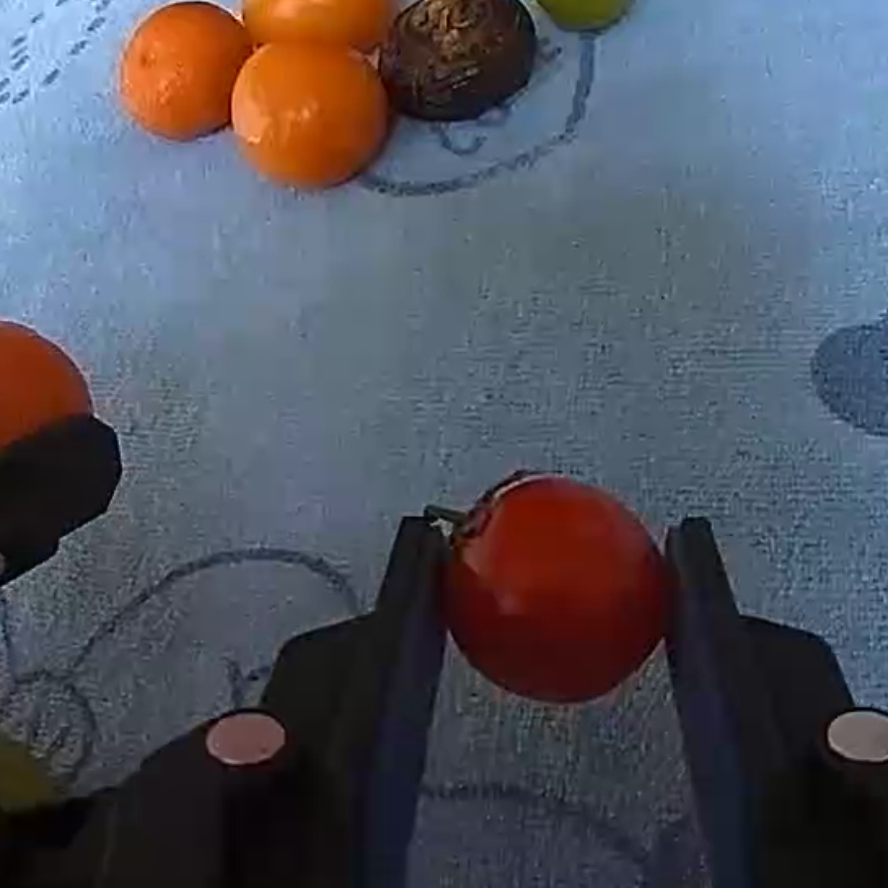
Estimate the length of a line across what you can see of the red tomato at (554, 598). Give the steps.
Actual size ≈ 2.8 cm
Opposite edges: (550, 475), (558, 705)
Apparent size = sqrt((558 - 550)^2 + (705 - 475)^2) = 230 px
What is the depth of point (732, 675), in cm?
8.6
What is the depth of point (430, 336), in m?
0.21
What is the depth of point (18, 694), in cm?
17.3
